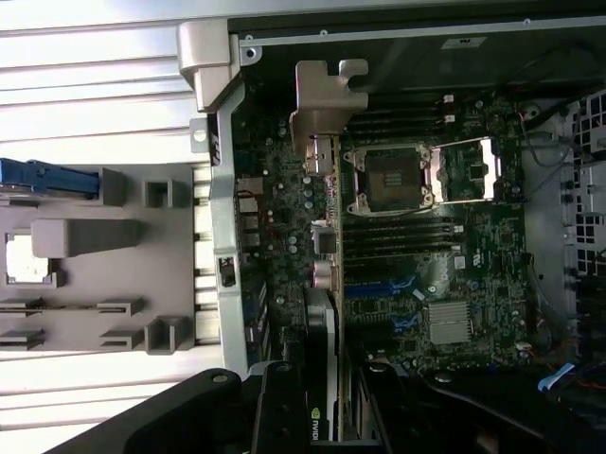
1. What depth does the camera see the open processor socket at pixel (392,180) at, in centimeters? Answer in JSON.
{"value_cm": 39.6}
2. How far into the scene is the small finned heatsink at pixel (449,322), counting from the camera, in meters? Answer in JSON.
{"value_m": 0.401}
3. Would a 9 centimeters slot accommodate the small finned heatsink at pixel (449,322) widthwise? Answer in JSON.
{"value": true}
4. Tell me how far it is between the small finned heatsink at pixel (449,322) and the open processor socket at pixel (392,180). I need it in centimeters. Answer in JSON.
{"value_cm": 16.5}
